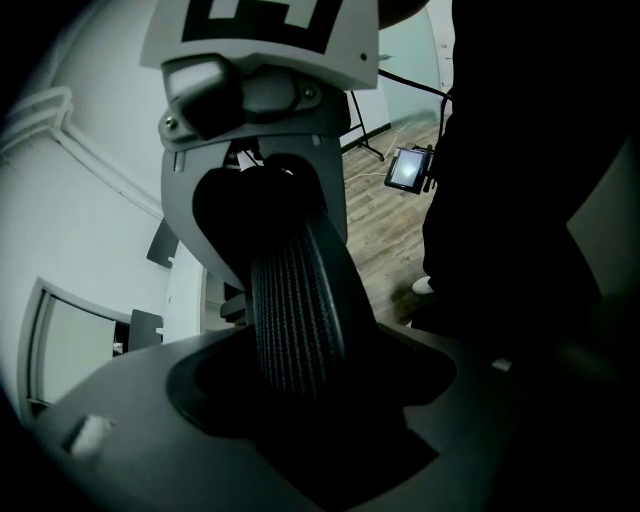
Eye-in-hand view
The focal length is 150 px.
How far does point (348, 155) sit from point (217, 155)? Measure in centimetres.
The distance separating point (217, 155) and point (348, 155) is roughly 220.8 cm.
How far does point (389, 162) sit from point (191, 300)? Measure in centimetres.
The distance separating point (191, 300) and point (389, 162) is roughly 216.5 cm.
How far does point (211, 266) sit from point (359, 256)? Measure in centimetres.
The distance separating point (359, 256) and point (211, 266) is roughly 118.1 cm.
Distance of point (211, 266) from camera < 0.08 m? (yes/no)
no
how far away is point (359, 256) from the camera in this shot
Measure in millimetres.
From where the picture was taken, point (359, 256) is about 1213 mm away.
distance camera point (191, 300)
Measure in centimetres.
The estimated depth of point (191, 300) from the camera is 68.7 cm.
